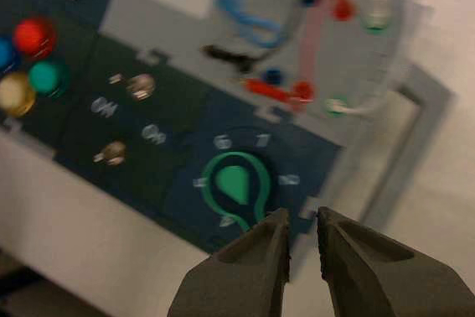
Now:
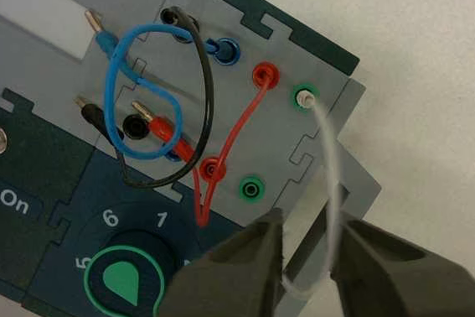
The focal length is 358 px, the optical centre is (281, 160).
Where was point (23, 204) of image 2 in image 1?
[157, 136]
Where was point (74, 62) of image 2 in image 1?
[200, 22]
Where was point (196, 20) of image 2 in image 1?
out of view
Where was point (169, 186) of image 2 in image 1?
[269, 111]
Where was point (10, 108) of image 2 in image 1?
[154, 64]
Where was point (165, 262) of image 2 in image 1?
[267, 169]
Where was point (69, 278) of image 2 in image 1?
[189, 198]
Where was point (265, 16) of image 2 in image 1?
out of view
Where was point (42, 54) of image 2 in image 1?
[178, 20]
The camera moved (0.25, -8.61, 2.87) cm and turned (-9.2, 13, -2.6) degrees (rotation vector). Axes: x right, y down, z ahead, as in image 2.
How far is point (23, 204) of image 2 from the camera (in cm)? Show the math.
Match in image 1: (157, 136)
Lens distortion: small
Corrected for the turn = (157, 136) rotated by (9.2, -13, 2.6) degrees = (54, 62)
Shift in y = 62 − 204 = -142 px
Pixels from centre = 62 − 160 = -98 px
Depth = (focal length × move down − pixels from centre × move ahead) ÷ shift = (358 × (-8.61) − (-98) × 2.87) ÷ (-142) = (-3082.38 − (-281.26)) ÷ (-142) = -2801.12 ÷ (-142) = 19.7 cm
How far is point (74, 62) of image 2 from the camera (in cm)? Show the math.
Match in image 1: (200, 22)
Lens distortion: small
Corrected for the turn = (200, 22) rotated by (9.2, -13, 2.6) degrees = (106, -71)
Shift in y = -71 − 62 = -133 px
Pixels from centre = -71 − 160 = -231 px
Depth = (focal length × move down − pixels from centre × move ahead) ÷ shift = (358 × (-8.61) − (-231) × 2.87) ÷ (-133) = (-3082.38 − (-662.97)) ÷ (-133) = -2419.41 ÷ (-133) = 18.2 cm
